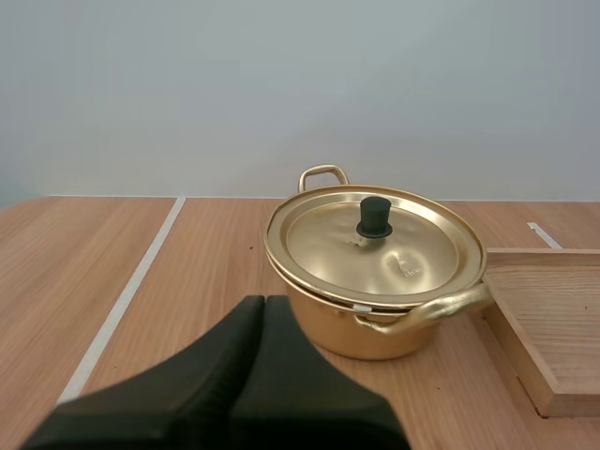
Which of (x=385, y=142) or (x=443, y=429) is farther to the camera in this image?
(x=385, y=142)

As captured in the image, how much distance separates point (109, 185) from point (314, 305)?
37.5cm

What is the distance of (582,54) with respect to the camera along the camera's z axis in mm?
403

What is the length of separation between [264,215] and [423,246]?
233mm

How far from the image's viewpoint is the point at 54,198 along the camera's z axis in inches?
19.18

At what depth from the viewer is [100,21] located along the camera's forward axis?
37.6cm

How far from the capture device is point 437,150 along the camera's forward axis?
0.463 m

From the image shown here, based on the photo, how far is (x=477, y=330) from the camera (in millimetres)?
301

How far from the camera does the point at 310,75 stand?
411 millimetres

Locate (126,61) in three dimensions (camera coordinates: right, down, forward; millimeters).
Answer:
(-199, -178, 399)

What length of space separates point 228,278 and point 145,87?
0.800ft

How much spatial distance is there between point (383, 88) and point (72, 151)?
0.393 meters

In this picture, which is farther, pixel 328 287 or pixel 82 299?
pixel 82 299

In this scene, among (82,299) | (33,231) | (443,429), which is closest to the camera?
(443,429)

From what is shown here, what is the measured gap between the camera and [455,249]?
28.1 cm

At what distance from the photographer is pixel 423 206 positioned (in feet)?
1.089

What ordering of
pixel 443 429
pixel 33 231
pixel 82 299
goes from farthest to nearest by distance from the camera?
pixel 33 231 > pixel 82 299 > pixel 443 429

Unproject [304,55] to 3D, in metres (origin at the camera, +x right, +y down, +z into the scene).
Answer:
(-0.002, -0.183, 0.399)

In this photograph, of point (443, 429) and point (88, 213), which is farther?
point (88, 213)

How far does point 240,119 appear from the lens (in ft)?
1.436

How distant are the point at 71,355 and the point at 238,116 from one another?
0.296 meters

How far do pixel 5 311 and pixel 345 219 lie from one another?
30.1cm

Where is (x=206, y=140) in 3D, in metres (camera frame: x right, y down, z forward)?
(-0.124, -0.102, 0.452)
